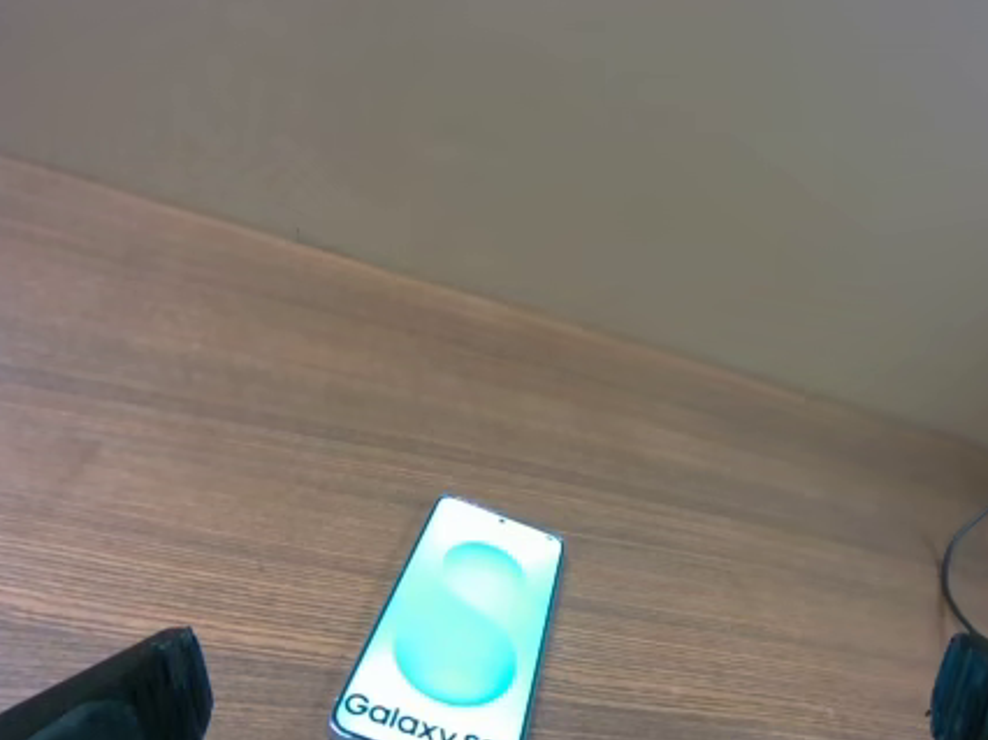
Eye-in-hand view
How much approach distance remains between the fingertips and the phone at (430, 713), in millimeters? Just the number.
127
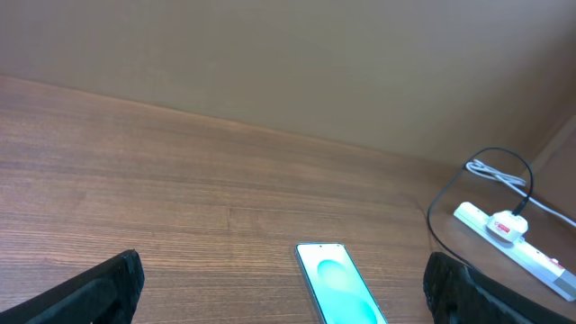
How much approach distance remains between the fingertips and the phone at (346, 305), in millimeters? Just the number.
136
